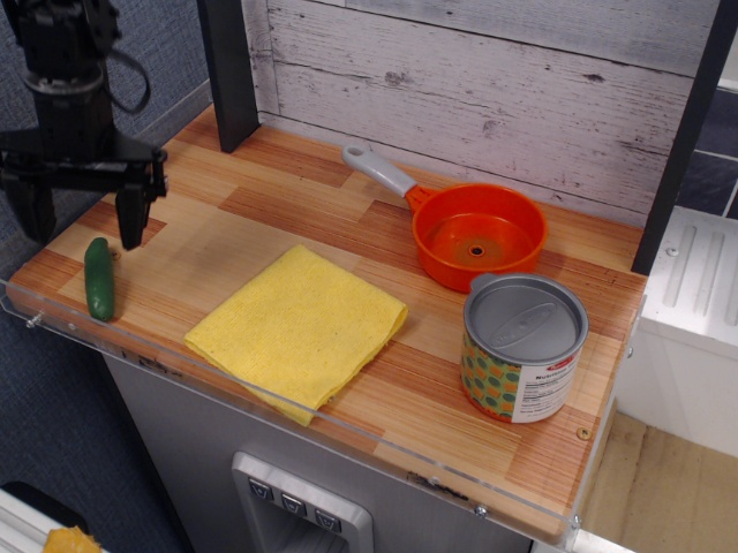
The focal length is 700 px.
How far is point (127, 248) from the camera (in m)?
0.44
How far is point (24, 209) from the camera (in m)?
0.41
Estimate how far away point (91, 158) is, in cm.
39.6
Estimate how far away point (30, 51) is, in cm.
35.4
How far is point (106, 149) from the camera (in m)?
0.41
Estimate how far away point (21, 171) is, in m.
0.40
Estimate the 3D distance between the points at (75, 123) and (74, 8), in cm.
6.0
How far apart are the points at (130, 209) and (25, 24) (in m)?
0.11
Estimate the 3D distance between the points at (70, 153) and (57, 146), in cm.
0.8
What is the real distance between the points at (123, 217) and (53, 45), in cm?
10.6
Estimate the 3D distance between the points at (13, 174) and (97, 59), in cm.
8.8
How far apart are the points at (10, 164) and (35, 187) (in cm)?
1.8
